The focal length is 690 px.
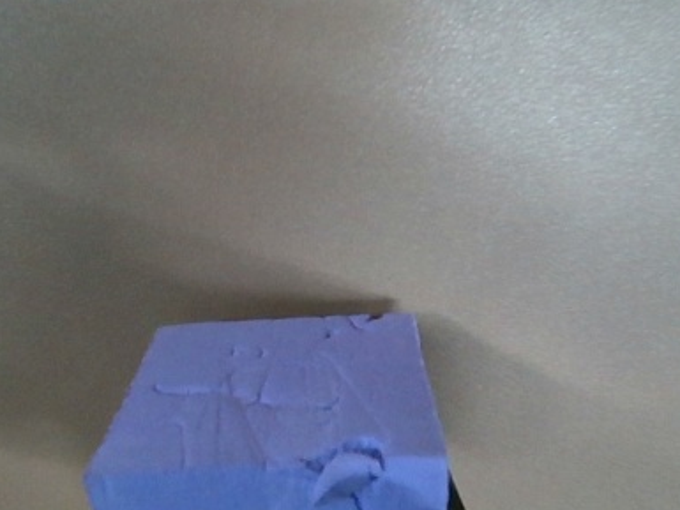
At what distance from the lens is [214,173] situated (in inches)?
6.53

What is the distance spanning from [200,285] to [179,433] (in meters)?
0.06

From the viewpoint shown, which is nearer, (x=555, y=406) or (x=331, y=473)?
(x=331, y=473)

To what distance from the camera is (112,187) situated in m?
0.17

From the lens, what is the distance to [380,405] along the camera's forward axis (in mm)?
127

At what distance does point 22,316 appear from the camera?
17.7 centimetres

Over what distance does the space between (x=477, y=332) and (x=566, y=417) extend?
35 millimetres

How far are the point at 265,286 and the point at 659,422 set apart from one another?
0.11 m

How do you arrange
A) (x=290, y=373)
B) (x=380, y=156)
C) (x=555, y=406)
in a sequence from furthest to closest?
(x=555, y=406), (x=380, y=156), (x=290, y=373)

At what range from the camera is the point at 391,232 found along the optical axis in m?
0.17

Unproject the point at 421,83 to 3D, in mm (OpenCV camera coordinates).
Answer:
(19, -40, 159)

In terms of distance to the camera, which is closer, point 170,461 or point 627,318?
point 170,461

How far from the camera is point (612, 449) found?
0.618 ft

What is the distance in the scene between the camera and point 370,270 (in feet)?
0.57

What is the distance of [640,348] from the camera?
0.588 ft

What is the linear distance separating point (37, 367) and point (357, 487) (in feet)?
0.36

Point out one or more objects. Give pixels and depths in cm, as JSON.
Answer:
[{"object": "purple block", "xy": [271, 468], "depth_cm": 11.1}]

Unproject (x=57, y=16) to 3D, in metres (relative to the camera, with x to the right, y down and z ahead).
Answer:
(-0.065, -0.055, 0.155)
